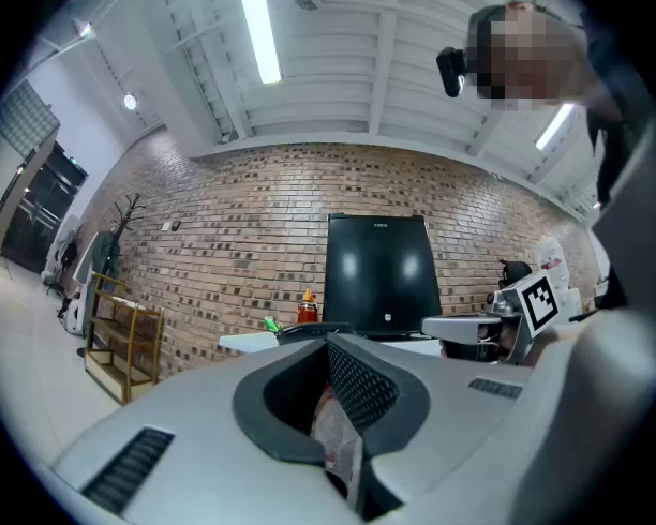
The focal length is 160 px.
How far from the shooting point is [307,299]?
602mm

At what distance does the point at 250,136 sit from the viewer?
1666mm

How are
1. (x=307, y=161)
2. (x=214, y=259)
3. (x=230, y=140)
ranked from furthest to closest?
(x=230, y=140) > (x=307, y=161) > (x=214, y=259)

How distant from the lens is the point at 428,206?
115.2 cm

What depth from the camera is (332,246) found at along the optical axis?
1.965ft

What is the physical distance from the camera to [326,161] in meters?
1.355

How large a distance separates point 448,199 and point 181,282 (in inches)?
89.28

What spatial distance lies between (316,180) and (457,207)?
49.00 inches

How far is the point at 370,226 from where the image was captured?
0.614m

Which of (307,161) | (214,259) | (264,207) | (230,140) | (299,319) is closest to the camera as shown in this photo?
(299,319)

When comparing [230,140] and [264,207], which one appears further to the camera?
[230,140]

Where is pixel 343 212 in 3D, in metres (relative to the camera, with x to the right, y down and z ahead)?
(0.112, -0.359, 1.127)

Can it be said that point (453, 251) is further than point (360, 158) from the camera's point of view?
No

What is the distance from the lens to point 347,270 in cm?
56.0

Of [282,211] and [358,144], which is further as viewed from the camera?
[358,144]

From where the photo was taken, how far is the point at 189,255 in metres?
1.023

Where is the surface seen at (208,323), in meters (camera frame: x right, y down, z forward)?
(-0.756, 0.390, 0.855)

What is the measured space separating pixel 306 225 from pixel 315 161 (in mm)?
744

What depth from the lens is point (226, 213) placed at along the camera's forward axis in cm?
115.3

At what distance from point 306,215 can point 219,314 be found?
2.887 feet

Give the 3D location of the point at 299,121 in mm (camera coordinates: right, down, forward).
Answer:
(-353, -1780, 1626)

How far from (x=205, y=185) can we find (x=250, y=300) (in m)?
1.328

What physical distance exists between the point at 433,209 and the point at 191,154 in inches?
114.61
